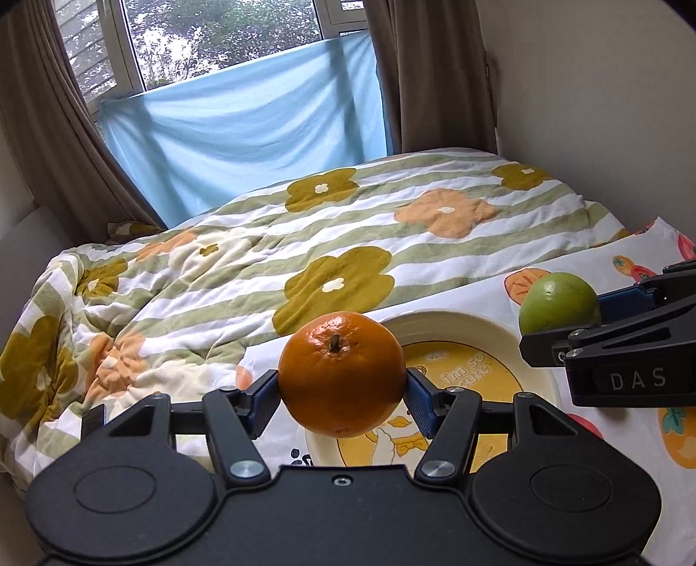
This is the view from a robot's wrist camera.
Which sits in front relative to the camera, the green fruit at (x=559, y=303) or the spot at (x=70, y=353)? the green fruit at (x=559, y=303)
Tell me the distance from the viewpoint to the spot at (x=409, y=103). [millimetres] approximately 1213 millimetres
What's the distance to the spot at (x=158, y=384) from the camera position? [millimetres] approximately 587 millimetres
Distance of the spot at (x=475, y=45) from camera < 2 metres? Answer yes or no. yes
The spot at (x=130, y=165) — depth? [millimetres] approximately 1195 millimetres
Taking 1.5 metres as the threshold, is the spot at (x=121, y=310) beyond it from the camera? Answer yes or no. no
